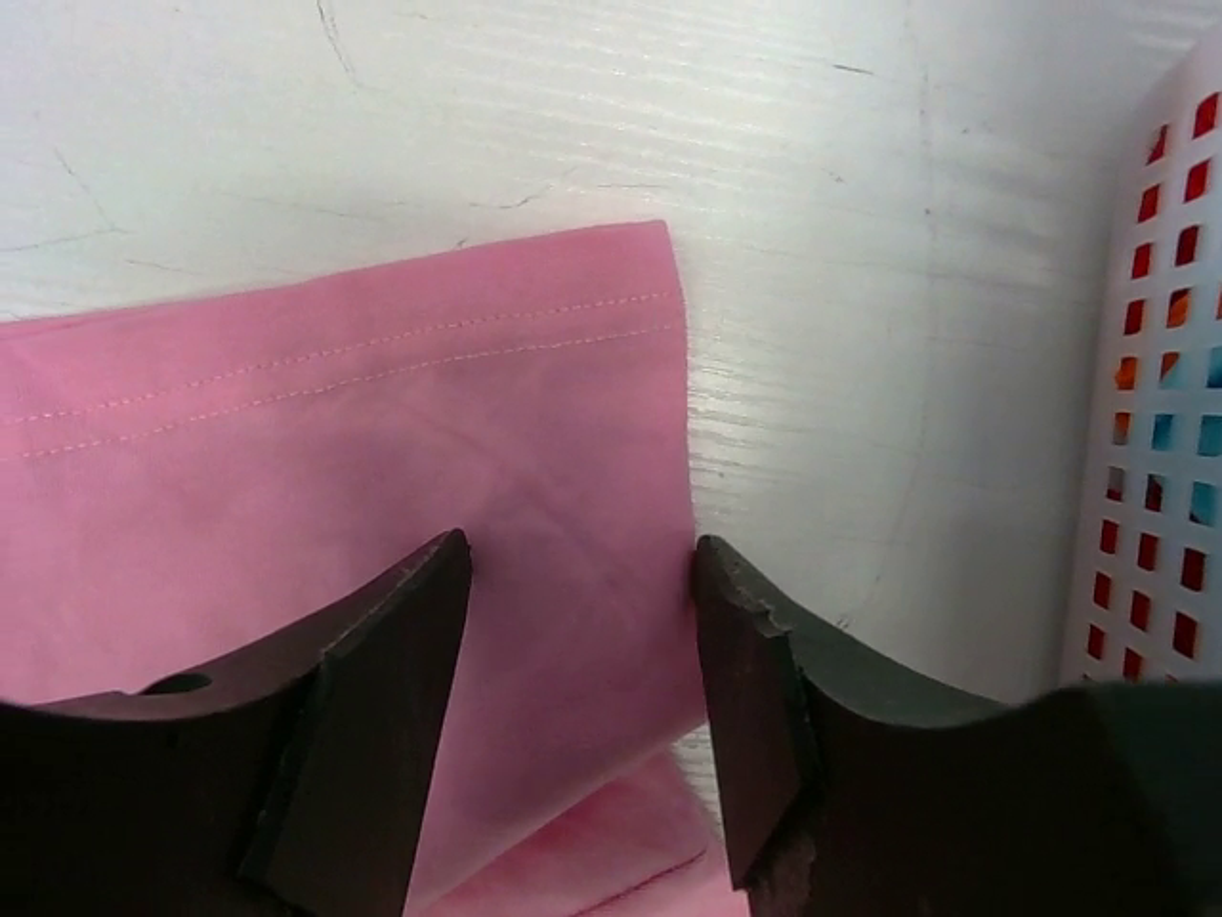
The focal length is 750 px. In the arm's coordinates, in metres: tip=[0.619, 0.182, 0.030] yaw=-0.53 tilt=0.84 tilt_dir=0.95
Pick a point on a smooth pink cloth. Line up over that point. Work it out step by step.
Smooth pink cloth: pixel (222, 459)
Spot straight below the gripper: (579, 553)
Error right in the image ≈ -0.069 m
Error up in the image ≈ 0.019 m
Image right, in the arm's axes = (cos(yaw), sin(yaw)) = (cos(-0.53), sin(-0.53)) = (0.863, -0.506)
Image up, in the arm's axes = (-sin(yaw), cos(yaw)) = (0.506, 0.863)
Move = error right · image right + error up · image up = -0.069 · (0.863, -0.506) + 0.019 · (0.506, 0.863) = (-0.050, 0.051) m
New position = tip + move = (0.619, 0.182) + (-0.050, 0.051) = (0.569, 0.233) m
Length of the move = √((-0.050)² + 0.051²) = 0.071 m
Already lined up (within 0.02 m)? 0.071 ≥ 0.02, so no
